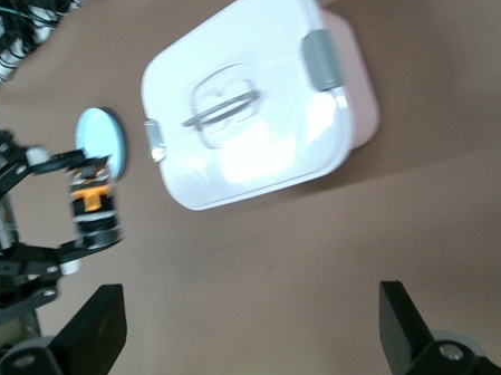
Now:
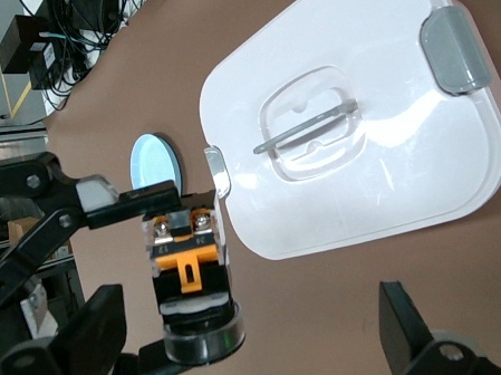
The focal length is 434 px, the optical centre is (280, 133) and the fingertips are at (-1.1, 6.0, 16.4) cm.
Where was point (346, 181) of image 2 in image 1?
[248, 149]
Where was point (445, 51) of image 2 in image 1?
[314, 61]
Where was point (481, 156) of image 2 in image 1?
[334, 135]
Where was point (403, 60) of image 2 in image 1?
[289, 64]
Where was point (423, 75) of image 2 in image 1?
[301, 76]
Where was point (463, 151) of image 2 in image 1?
[323, 130]
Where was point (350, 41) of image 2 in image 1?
[256, 47]
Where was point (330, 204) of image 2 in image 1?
[236, 167]
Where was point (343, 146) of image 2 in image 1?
[248, 123]
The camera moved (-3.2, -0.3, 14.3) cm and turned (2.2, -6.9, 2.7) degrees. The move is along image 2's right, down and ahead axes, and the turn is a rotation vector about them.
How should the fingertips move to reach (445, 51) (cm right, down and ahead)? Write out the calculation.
Match in image 1: (314, 61)
Lens distortion: small
Without the rotation = (314, 61) rotated by (-2.2, 6.9, -2.7) degrees = (364, 74)
Parallax in x = 364 − 445 = -81 px
Pixels from centre = 364 − 280 = 84 px
Depth = (focal length × move right − pixels from centre × move ahead) ÷ parallax = (434 × (-3.2) − 84 × 14.3) ÷ (-81) = (-1388.8 − 1201.2) ÷ (-81) = -2590 ÷ (-81) = 32.0 cm
Right of the camera = (x − centre x) × depth ÷ focal length = (445 − 280) × 32.0 ÷ 434 = 12.2 cm
Down from the camera = (y − centre y) × depth ÷ focal length = (51 − 133) × 32.0 ÷ 434 = -6.0 cm
Offset = (right, down, depth) − fingertips = (12.2, -6.0, 32.0) − (-1.1, 6.0, 16.4) = (13.3, -12.0, 15.6) cm
Between the fingers? no
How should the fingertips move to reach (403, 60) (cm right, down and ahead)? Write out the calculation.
Match in image 1: (289, 64)
Lens distortion: small
Without the rotation = (289, 64) rotated by (-2.2, 6.9, -2.7) degrees = (339, 79)
Parallax in x = 339 − 403 = -64 px
Pixels from centre = 339 − 280 = 59 px
Depth = (focal length × move right − pixels from centre × move ahead) ÷ parallax = (434 × (-3.2) − 59 × 14.3) ÷ (-64) = (-1388.8 − 843.7) ÷ (-64) = -2232.5 ÷ (-64) = 34.9 cm
Right of the camera = (x − centre x) × depth ÷ focal length = (403 − 280) × 34.9 ÷ 434 = 9.9 cm
Down from the camera = (y − centre y) × depth ÷ focal length = (60 − 133) × 34.9 ÷ 434 = -5.9 cm
Offset = (right, down, depth) − fingertips = (9.9, -5.9, 34.9) − (-1.1, 6.0, 16.4) = (11.0, -11.9, 18.5) cm
Between the fingers? no
